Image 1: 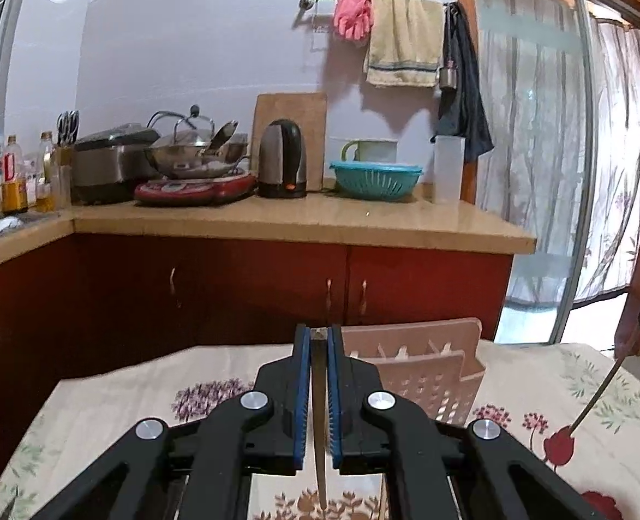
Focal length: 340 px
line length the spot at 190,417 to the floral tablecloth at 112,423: 4.5 inches
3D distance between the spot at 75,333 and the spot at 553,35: 90.3 inches
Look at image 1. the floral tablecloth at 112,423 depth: 13.7 inches
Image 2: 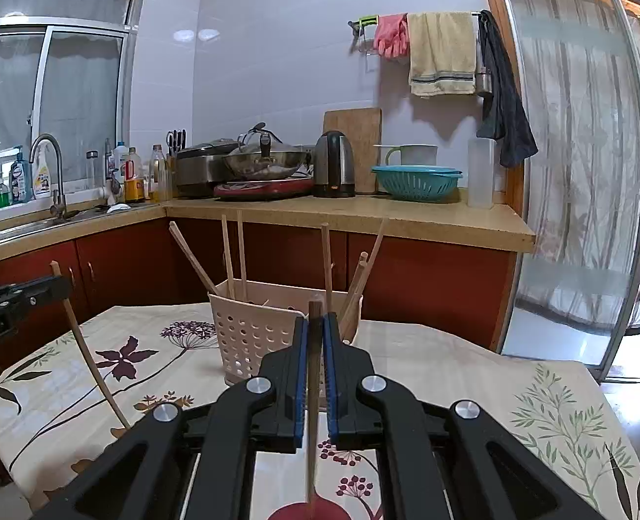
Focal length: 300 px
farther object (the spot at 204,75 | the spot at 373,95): The spot at 204,75
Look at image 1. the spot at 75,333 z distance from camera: 29.0 inches
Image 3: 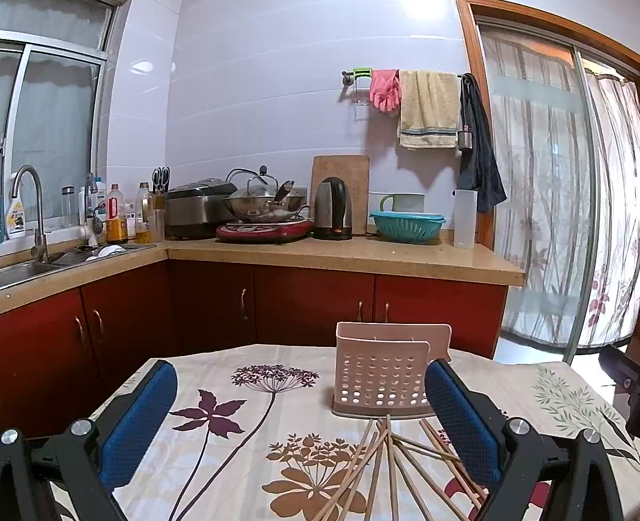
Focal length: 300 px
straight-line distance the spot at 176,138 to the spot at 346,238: 48.4 inches
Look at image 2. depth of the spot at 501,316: 22.4 inches
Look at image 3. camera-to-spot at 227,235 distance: 40.4 inches
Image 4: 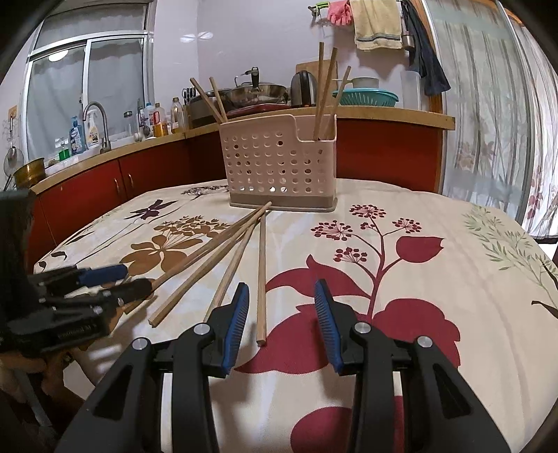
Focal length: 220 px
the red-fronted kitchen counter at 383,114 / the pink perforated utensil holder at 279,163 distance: 15.3 inches
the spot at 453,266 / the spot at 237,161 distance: 13.2 inches
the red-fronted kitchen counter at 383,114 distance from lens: 18.2 inches
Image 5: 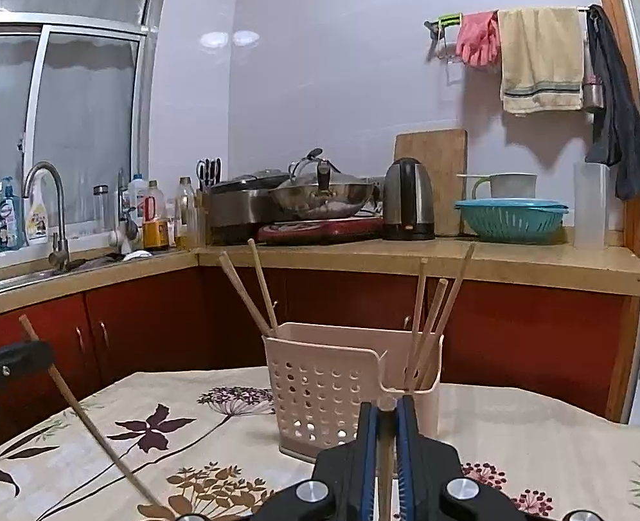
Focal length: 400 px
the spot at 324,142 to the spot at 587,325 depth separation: 39.6 inches
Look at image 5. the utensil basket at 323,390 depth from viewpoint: 15.2 inches
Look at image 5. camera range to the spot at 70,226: 55.9 inches
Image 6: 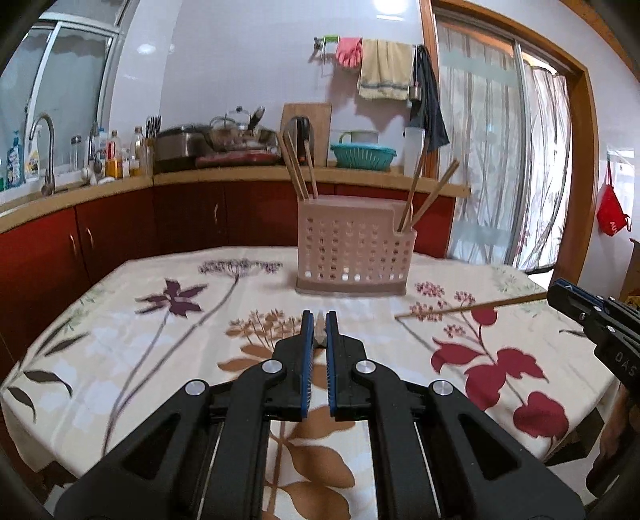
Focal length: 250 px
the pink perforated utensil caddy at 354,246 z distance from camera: 14.1 inches
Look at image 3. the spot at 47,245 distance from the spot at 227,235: 31.7 inches
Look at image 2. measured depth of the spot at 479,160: 30.5 inches
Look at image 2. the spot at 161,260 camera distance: 40.7 inches
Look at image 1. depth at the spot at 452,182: 36.8 inches
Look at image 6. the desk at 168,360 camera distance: 8.7 inches
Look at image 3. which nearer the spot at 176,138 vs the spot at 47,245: The spot at 47,245
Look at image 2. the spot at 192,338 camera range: 20.2 inches
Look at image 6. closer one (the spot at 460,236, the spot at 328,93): The spot at 328,93
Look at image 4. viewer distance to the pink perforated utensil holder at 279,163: 12.0 inches
